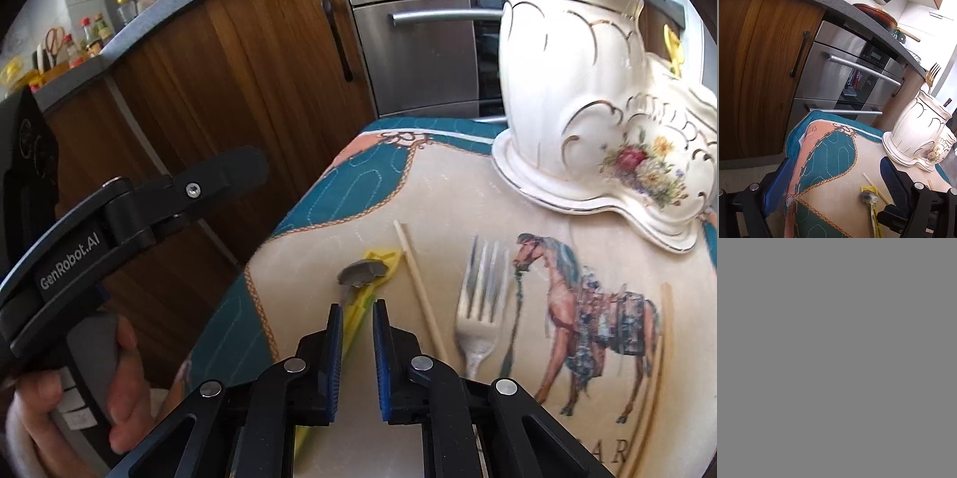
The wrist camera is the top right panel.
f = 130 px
The segment joining the spot at (x=759, y=73) and the gold fork seen at (x=932, y=73) has a length of 45 centimetres.
Comparing how far the steel oven seen at (x=848, y=73) and the gold fork seen at (x=932, y=73) are from the camera, the nearer is the gold fork.
The estimated depth of the spot at (x=785, y=173) from the camera is 9 centimetres.
Between the spot at (x=830, y=167) and the spot at (x=826, y=191), the one more in the foreground is the spot at (x=826, y=191).
Of the two, the spot at (x=948, y=140) and the spot at (x=759, y=73), the one nearest the camera is the spot at (x=948, y=140).
The camera is separated from the spot at (x=938, y=166) by 33 centimetres.
